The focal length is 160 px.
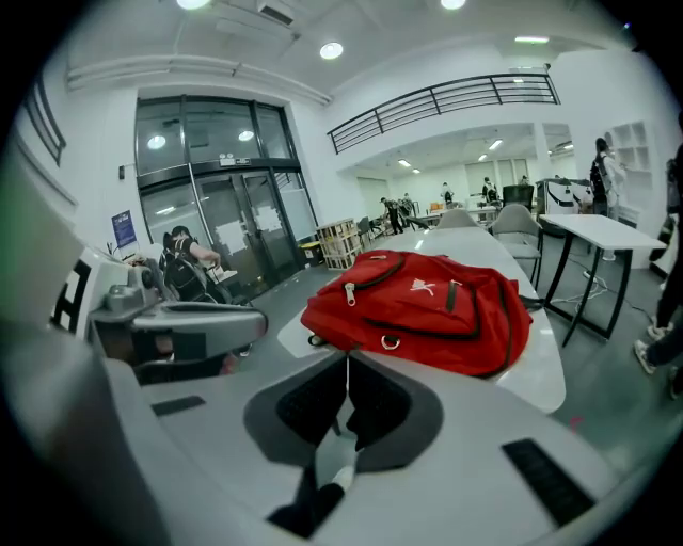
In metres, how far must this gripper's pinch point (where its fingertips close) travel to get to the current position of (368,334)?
0.211

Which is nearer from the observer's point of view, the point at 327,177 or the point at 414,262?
the point at 414,262

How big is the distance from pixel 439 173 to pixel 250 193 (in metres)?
5.280

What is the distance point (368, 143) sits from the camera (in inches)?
140.30

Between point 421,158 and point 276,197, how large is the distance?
4.126 meters

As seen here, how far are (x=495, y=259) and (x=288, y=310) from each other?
2263 mm

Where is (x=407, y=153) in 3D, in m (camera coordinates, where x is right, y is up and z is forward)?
(1.615, 3.185, 3.589)

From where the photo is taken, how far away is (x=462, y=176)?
3.855 m

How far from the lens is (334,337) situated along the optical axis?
320mm

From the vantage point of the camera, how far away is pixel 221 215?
2.403 m

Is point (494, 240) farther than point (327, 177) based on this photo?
No

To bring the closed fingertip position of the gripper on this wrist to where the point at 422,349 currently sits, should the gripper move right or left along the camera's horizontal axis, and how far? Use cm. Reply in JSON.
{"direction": "right", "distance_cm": 13.9}

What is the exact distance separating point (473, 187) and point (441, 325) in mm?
5757

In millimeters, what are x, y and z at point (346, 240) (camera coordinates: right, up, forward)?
(-3, 587, 2937)

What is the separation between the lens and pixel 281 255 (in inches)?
133.18

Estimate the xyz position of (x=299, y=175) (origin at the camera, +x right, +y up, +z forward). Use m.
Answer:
(-1.204, 2.481, 3.687)

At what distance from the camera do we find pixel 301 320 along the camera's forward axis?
390 mm

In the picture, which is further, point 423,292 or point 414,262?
point 414,262

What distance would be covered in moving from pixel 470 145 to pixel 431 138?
120.0cm

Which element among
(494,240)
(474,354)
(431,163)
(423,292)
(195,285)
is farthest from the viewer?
(431,163)

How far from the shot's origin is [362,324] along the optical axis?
1.008ft

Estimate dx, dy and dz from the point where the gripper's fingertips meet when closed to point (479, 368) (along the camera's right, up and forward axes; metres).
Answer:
(0.209, -0.093, 0.075)

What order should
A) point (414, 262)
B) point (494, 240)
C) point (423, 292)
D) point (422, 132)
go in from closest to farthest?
point (423, 292)
point (414, 262)
point (494, 240)
point (422, 132)

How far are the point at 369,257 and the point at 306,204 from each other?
13.093ft

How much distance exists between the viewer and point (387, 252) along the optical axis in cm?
44.0

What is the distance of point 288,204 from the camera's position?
138.07 inches

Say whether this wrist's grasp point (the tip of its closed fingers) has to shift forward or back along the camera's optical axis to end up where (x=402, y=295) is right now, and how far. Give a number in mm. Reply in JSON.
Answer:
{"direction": "forward", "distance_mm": 192}
